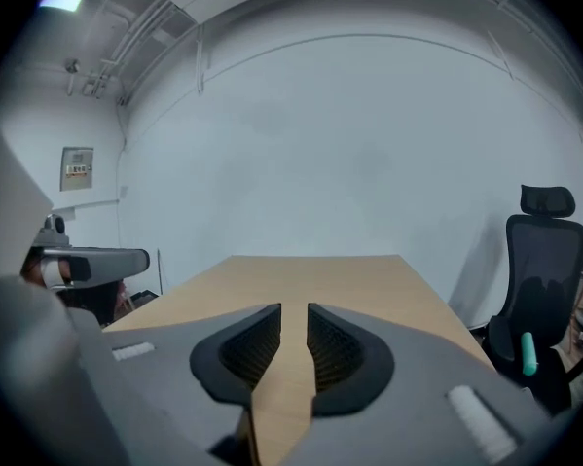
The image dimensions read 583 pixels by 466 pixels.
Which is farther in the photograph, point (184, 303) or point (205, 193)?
point (205, 193)

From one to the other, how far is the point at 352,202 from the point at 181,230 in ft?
4.057

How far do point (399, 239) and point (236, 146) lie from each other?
1.031 metres

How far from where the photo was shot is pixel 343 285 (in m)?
0.504

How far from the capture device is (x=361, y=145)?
60.1 cm

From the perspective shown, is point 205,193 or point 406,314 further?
point 205,193

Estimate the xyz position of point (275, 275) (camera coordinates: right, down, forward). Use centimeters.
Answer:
(-6.9, 18.9, 63.5)

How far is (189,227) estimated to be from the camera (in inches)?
39.34

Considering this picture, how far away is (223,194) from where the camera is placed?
2.804 ft

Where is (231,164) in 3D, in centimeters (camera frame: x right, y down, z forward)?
(-35.9, -40.5, 80.2)

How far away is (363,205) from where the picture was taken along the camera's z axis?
659mm

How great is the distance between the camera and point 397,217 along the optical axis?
0.622 m

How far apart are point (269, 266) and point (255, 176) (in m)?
0.489

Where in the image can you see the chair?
(542, 271)

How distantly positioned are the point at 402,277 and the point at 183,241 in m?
1.433

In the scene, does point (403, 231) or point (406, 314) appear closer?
point (406, 314)

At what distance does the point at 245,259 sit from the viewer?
2.776 ft

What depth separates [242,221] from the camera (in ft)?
2.807
